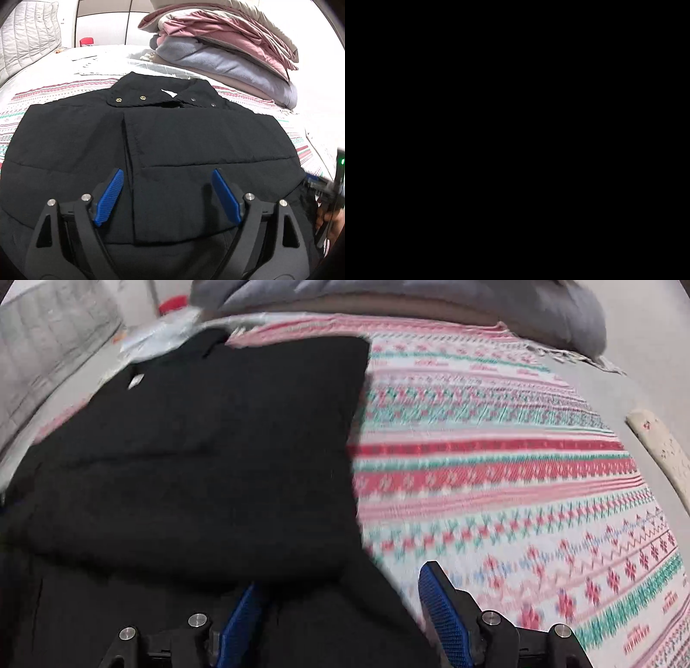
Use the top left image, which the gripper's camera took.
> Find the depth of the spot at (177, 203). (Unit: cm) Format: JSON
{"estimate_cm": 10.8}
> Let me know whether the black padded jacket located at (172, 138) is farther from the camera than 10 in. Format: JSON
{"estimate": false}
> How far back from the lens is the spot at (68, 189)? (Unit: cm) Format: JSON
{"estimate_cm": 9.7}
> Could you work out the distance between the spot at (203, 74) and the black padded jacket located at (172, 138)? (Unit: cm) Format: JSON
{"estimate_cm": 39.8}
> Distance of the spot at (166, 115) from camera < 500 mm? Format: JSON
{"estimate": true}
